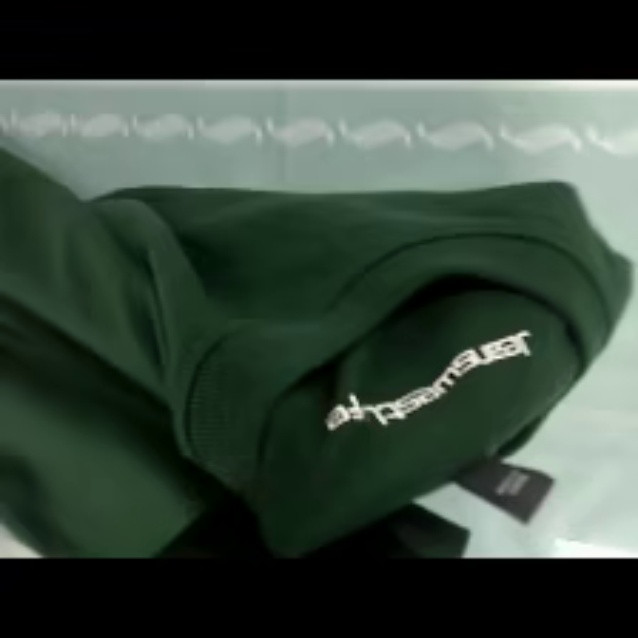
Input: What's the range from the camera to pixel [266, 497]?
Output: Roughly 169 millimeters from the viewpoint.
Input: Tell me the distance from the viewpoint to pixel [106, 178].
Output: 355 millimeters, roughly.
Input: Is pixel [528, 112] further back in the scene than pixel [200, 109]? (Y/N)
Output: N.
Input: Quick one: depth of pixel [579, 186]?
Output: Estimated at 287 millimeters.
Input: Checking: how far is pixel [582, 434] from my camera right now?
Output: Roughly 316 millimeters from the viewpoint.
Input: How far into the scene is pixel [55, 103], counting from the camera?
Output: I'd estimate 352 millimeters.
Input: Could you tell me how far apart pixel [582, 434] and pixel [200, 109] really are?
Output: Just about 247 millimeters.
